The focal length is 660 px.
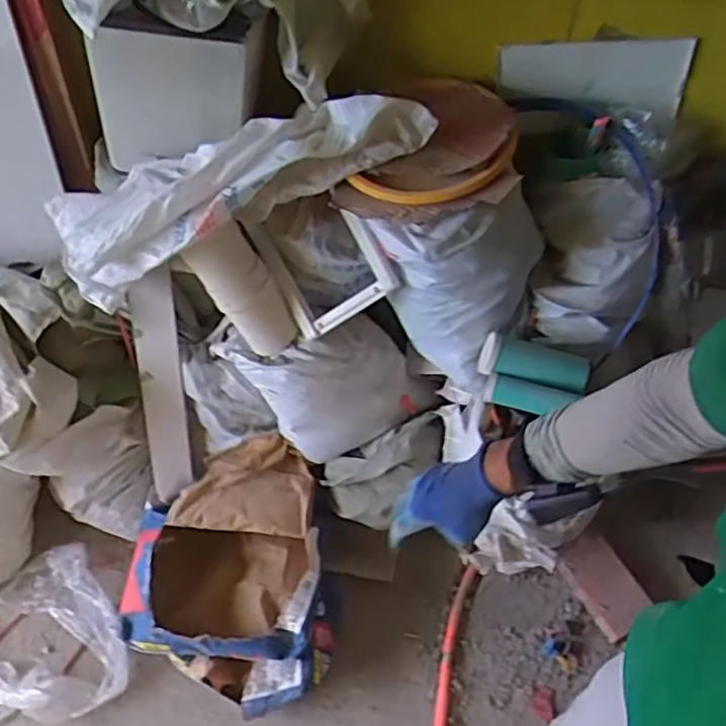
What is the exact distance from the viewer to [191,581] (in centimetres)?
133.6

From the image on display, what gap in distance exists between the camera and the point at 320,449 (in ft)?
4.162

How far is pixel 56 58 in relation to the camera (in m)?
1.098

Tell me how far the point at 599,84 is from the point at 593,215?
0.662 feet

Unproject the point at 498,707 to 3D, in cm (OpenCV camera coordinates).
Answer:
(26.1, 66.2, 127.4)

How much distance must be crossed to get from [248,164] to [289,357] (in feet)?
1.174

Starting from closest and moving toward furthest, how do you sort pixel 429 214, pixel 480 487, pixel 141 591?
1. pixel 480 487
2. pixel 429 214
3. pixel 141 591

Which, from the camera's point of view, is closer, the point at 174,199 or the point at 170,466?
the point at 174,199

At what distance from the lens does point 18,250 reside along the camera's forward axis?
1.569 m

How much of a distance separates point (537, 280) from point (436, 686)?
0.805 metres

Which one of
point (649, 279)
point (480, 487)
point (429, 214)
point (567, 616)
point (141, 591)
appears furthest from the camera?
point (567, 616)

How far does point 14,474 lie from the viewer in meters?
1.304

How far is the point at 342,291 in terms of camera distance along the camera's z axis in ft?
3.983

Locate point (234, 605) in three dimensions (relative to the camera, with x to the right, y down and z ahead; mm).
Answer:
(-264, 496, 1357)

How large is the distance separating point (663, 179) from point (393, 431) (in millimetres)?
628

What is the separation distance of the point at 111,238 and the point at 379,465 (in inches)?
23.85

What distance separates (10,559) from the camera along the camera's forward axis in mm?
1358

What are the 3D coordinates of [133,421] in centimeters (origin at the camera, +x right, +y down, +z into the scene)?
(-45.7, 11.6, 132.3)

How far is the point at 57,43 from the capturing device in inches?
42.43

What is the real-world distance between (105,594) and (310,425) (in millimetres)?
573

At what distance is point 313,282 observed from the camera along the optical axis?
121.0 cm

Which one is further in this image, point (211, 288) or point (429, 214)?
point (211, 288)
